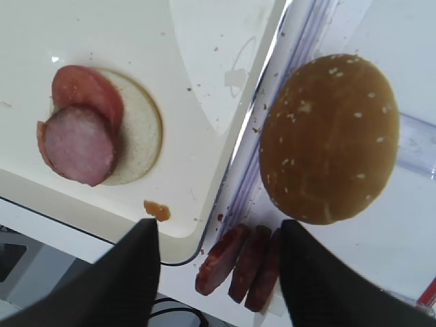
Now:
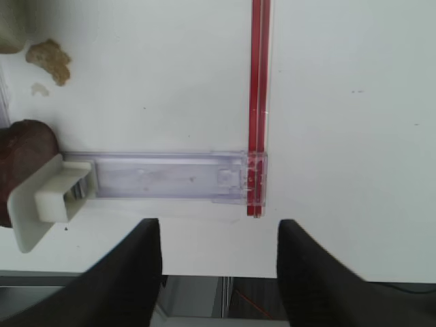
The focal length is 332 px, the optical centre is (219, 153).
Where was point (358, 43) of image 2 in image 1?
out of view
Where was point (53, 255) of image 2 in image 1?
[215, 302]
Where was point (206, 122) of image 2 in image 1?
[398, 271]
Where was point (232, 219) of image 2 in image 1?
out of view
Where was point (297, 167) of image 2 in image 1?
out of view
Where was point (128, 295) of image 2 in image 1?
on the gripper
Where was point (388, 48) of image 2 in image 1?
out of view
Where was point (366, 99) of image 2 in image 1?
out of view
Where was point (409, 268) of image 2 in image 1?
out of view
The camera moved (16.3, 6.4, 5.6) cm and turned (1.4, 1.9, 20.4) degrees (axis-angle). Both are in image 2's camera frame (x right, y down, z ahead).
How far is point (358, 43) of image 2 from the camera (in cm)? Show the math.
Same point in image 1: out of view, so can't triangulate
Depth by eye ≈ 18.7 cm
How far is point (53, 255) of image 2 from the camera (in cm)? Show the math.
Same point in image 1: (215, 302)
Lens distortion: small
With the camera's turn undone = (215, 302) rotated by (-1.4, -1.9, -20.4) degrees = (258, 305)
Parallax in x = 258 - 53 = 205 px
Pixels from centre = 258 - 219 = 39 px
Depth = (focal length · move right - pixels from centre · move ahead) / parallax = (332 · 16.3 - 39 · 5.6) / 205 = (5411.6 - 218.4) / 205 = 5193.2 / 205 = 25.3 cm
